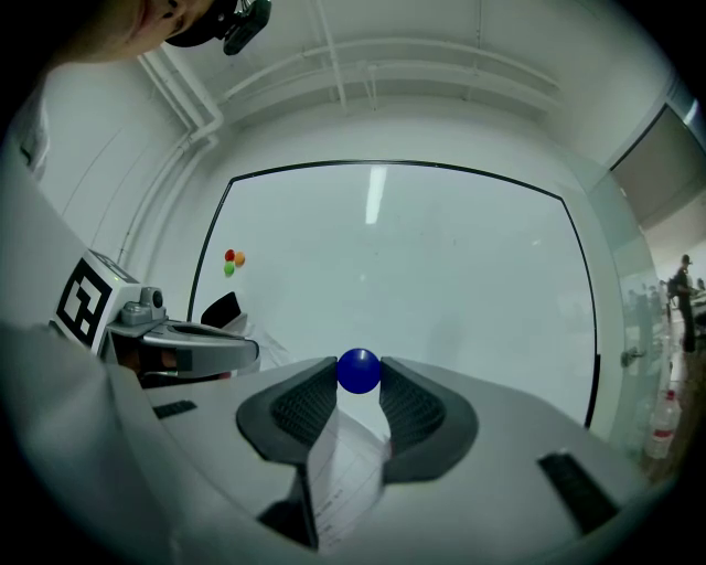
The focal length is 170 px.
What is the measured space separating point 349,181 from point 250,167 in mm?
1049

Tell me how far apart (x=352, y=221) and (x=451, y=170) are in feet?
1.057

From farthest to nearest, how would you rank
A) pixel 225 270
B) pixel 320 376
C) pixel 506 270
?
pixel 225 270
pixel 506 270
pixel 320 376

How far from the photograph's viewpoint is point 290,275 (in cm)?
31.8

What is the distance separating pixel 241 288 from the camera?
0.318 metres

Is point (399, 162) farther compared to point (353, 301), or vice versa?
point (399, 162)

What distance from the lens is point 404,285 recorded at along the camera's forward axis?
0.976 feet

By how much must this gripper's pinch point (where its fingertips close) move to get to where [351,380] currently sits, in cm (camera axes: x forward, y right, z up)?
(-0.1, 0.4, -1.7)

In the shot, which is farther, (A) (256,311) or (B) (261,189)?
(B) (261,189)

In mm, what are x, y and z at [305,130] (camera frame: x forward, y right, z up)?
(964, -375, 1102)

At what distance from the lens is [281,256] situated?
1.083 ft

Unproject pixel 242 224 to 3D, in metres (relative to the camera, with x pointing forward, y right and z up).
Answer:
(0.363, -0.287, 0.138)

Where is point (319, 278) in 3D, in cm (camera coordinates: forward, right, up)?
(31.2, -6.9, 0.1)

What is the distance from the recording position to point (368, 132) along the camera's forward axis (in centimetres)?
85.1

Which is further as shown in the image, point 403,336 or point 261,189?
point 261,189

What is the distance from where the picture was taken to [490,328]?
26.2 centimetres

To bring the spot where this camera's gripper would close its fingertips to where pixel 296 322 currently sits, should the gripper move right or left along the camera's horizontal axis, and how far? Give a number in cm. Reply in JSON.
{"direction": "left", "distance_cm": 10.3}

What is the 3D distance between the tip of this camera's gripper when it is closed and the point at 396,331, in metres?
0.191

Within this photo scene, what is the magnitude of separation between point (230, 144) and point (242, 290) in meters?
1.875

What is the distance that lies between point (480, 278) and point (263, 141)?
164.8 centimetres

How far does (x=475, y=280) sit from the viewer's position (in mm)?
289

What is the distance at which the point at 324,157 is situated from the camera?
826mm

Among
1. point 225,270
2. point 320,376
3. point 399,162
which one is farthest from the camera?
point 399,162

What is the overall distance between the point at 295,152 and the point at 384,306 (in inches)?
44.93

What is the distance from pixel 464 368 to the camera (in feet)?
0.814

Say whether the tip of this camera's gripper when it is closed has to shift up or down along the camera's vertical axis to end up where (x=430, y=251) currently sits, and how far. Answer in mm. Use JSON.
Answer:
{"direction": "up", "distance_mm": 109}

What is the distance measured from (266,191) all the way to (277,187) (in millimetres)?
33
